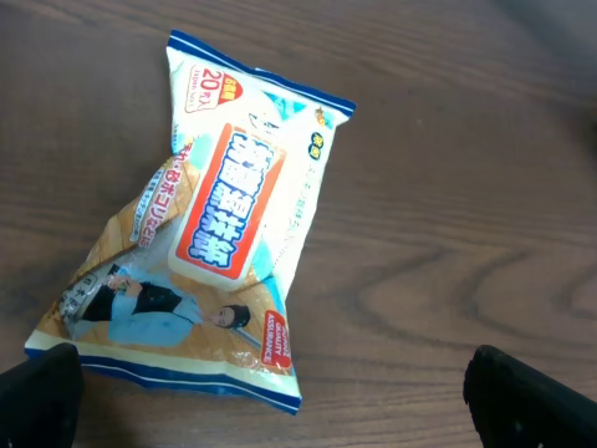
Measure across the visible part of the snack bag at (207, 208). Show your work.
Physical size ≈ 20.0 cm
Edge pixels: (159, 386), (247, 67)
Size in the image = √((247 - 159)² + (386 - 67)²) = 331 px
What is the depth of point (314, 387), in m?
0.241
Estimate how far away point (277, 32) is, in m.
0.367
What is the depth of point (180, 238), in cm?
21.6
